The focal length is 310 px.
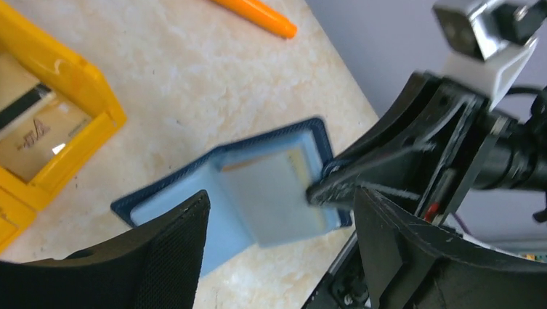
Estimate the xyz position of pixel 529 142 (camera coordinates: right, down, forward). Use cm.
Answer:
(18.7, -0.9, 21.9)

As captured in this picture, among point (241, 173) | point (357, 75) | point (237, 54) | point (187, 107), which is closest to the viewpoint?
point (241, 173)

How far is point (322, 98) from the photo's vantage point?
0.570 metres

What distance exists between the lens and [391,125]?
22.3 centimetres

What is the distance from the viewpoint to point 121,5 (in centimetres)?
40.2

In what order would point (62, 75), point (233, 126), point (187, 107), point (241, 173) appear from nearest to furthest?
point (241, 173), point (62, 75), point (187, 107), point (233, 126)

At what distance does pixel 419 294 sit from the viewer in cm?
7.8

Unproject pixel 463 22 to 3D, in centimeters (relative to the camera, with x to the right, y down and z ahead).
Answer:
(11.4, -8.0, 18.3)

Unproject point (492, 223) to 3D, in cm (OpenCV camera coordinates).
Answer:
(48.8, 15.5, 67.4)

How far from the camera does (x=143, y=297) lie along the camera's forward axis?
0.247ft

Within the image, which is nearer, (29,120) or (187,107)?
(29,120)

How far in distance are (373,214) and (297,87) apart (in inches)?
17.50

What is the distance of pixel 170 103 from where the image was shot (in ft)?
1.331

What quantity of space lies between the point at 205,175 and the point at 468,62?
0.191 m

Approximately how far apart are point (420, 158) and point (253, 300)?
0.291 metres

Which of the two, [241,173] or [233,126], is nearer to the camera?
[241,173]

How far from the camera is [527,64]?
0.485 meters

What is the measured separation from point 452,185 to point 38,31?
1.161ft

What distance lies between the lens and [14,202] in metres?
0.255

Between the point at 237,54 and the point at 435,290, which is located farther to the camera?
the point at 237,54

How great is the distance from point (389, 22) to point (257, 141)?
505mm

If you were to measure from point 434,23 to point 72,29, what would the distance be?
0.550 metres

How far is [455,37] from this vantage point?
201 mm
